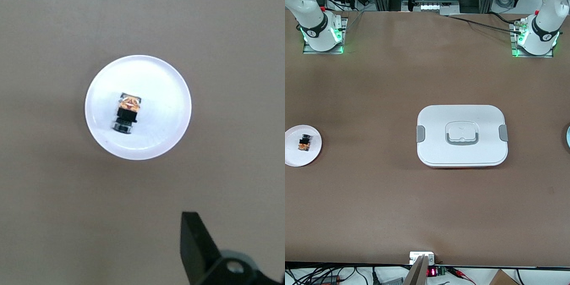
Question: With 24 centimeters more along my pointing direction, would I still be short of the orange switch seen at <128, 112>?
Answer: yes

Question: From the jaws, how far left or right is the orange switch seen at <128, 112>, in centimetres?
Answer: 4.6 centimeters right

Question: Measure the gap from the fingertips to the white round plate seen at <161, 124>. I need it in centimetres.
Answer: 43.7 centimeters

